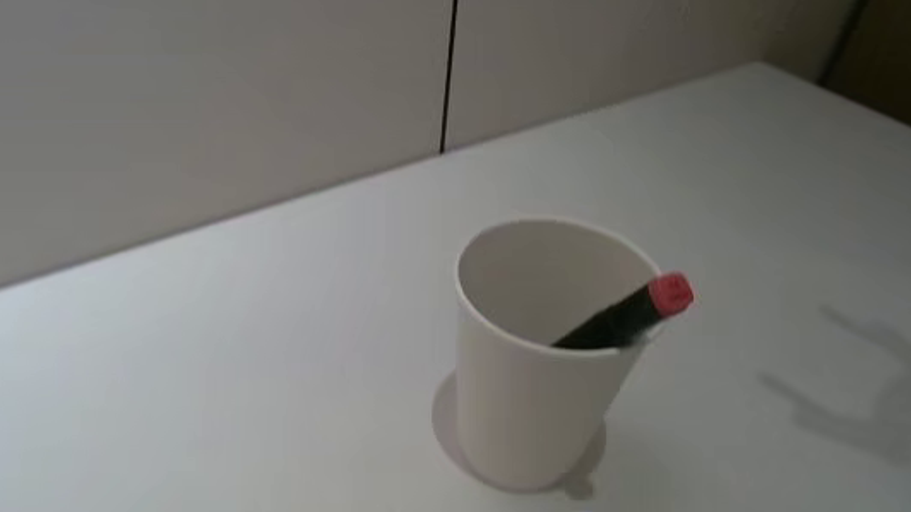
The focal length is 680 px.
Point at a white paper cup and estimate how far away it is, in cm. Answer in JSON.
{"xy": [531, 276], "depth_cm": 31.6}
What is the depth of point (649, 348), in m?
0.413
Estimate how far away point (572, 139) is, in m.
0.602
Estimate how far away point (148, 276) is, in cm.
43.3
